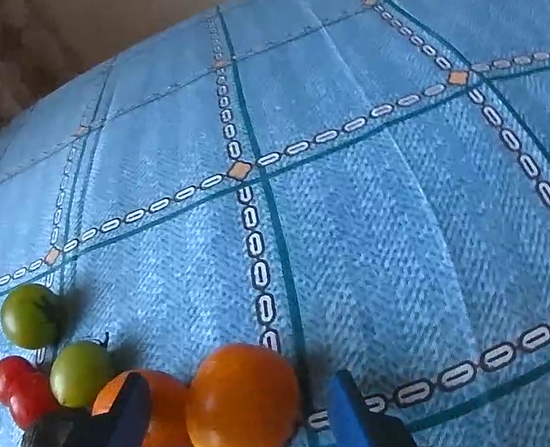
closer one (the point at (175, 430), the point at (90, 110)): The point at (175, 430)
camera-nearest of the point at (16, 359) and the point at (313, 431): The point at (313, 431)
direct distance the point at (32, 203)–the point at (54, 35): 88.3 cm
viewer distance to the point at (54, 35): 88.4 cm
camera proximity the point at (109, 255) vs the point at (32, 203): The point at (109, 255)
